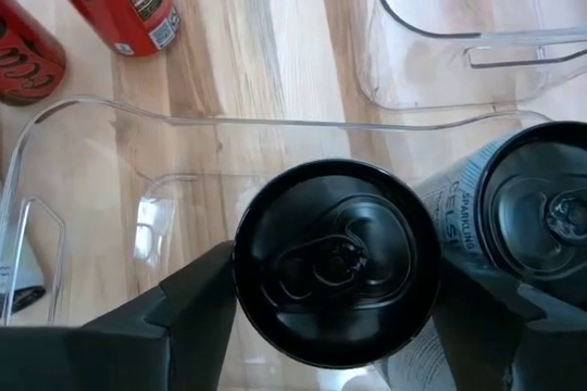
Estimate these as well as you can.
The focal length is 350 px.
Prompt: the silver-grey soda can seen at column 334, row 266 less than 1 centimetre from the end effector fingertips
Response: no

